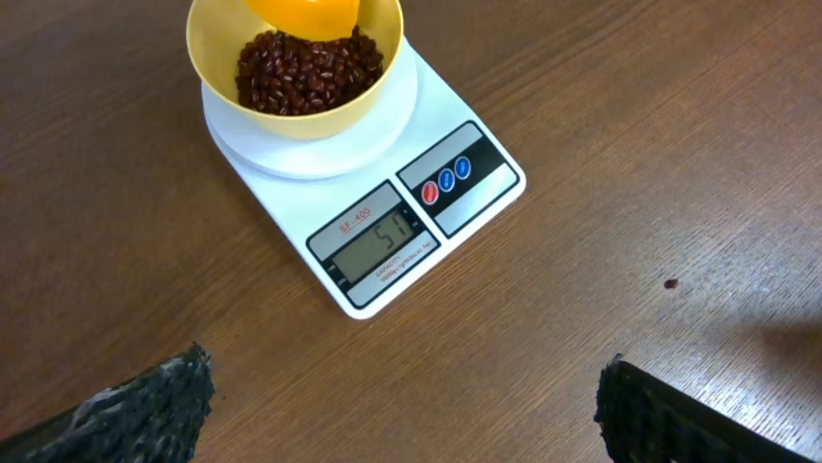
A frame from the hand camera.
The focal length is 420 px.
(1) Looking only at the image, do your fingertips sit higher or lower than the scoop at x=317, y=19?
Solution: The fingertips are lower in the image.
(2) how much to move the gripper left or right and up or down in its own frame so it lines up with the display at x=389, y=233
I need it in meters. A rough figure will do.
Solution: Aligning the claw with the display at x=389, y=233 in the tool frame takes 0.01 metres left and 0.05 metres down.
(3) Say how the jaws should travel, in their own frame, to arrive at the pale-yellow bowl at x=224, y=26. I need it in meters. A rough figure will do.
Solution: Move 0.11 metres left, 0.07 metres up and 0.21 metres forward.
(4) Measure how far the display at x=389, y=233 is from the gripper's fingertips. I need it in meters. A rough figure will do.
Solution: The gap is 0.18 metres.
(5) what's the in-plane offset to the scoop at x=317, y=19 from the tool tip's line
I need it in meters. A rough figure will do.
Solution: That's 0.05 metres left and 0.08 metres up.
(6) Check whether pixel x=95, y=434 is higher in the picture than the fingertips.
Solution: No.
